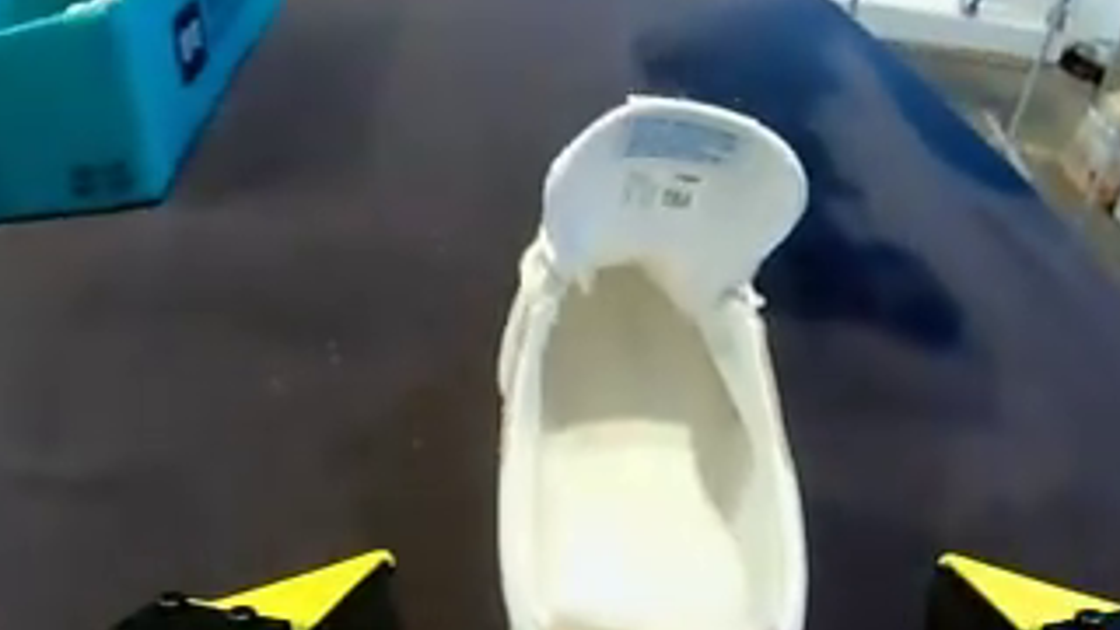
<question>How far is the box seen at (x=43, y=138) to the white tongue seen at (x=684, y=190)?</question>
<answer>43 centimetres</answer>
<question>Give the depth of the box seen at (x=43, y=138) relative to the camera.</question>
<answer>34 centimetres</answer>
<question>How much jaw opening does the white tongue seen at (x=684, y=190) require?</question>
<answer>7 centimetres</answer>
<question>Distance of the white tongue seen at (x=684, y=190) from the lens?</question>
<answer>21 centimetres</answer>
